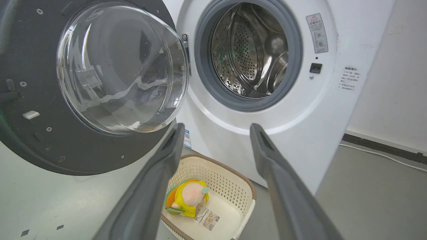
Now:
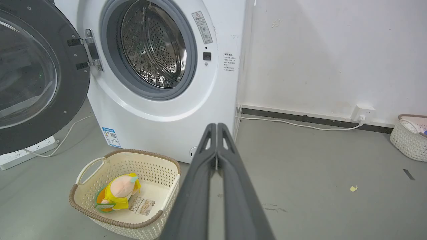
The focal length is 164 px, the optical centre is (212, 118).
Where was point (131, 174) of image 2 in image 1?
[202, 183]
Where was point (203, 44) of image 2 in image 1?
[314, 54]
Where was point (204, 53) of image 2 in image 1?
[313, 64]
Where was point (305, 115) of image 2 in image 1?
[420, 153]
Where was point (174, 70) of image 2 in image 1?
[252, 78]
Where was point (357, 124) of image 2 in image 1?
out of view
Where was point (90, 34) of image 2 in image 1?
[185, 39]
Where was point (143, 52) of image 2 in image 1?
[225, 57]
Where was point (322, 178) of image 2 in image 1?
out of view
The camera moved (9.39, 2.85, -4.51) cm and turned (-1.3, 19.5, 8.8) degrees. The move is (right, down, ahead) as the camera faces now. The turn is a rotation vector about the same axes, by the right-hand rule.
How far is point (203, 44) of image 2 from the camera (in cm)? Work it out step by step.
Match in image 1: (314, 54)
Lens distortion: small
Corrected for the turn = (314, 54) rotated by (1.3, -19.5, -8.8) degrees = (239, 49)
Parallax in x = 239 − 203 = 36 px
Pixels from centre = 239 − 212 = 27 px
Depth = (focal length × move right − pixels from centre × move ahead) / parallax = (164 × 9.39 − 27 × (-4.51)) / 36 = (1539.96 − (-121.77)) / 36 = 1661.73 / 36 = 46.2 cm
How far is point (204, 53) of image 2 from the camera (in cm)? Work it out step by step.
Match in image 1: (313, 64)
Lens distortion: small
Corrected for the turn = (313, 64) rotated by (1.3, -19.5, -8.8) degrees = (240, 58)
Parallax in x = 240 − 204 = 36 px
Pixels from centre = 240 − 212 = 28 px
Depth = (focal length × move right − pixels from centre × move ahead) / parallax = (164 × 9.39 − 28 × (-4.51)) / 36 = (1539.96 − (-126.28)) / 36 = 1666.24 / 36 = 46.3 cm
